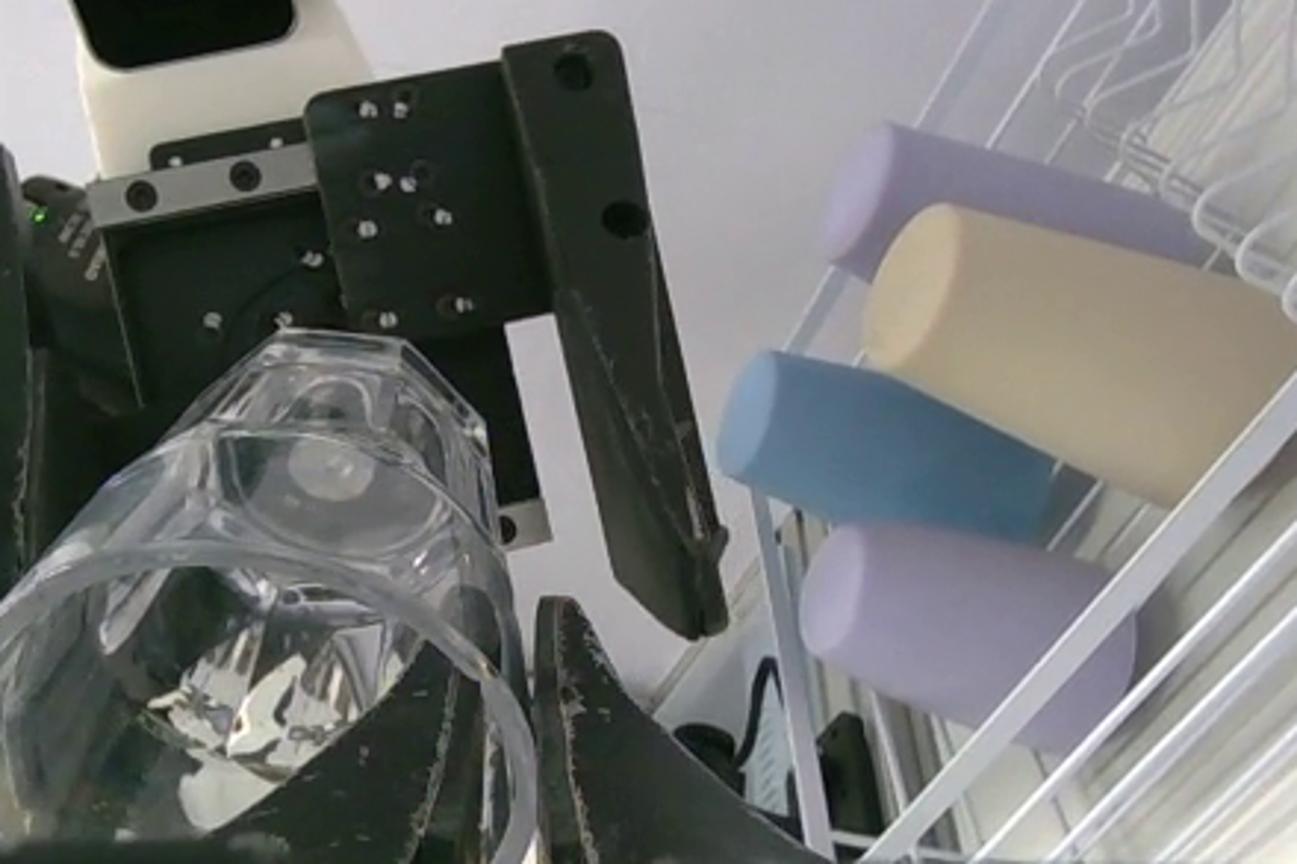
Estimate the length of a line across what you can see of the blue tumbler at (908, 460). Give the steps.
Physical size ≈ 14.1 cm
Edge pixels: (727, 415), (1047, 495)
Apparent size = √((1047 − 727)² + (495 − 415)²) = 330 px
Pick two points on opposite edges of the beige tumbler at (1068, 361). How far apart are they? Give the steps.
Physical size ≈ 7.1 cm
Edge pixels: (1028, 444), (1123, 250)
Apparent size = √((1123 − 1028)² + (444 − 250)²) = 216 px
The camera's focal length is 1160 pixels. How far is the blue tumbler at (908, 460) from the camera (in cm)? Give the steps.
Depth = focal length × physical size / apparent size = 1160 × 14.1 / 330 = 49.6 cm
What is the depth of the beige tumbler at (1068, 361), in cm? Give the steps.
Depth = focal length × physical size / apparent size = 1160 × 7.1 / 216 = 38.1 cm
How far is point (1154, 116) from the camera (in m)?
0.543
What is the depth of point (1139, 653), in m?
0.441
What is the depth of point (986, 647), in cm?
41.8
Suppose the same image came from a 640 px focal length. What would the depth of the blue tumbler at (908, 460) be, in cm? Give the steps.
Depth = focal length × physical size / apparent size = 640 × 14.1 / 330 = 27.3 cm
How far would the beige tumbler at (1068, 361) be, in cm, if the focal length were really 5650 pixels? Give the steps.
Depth = focal length × physical size / apparent size = 5650 × 7.1 / 216 = 185.7 cm
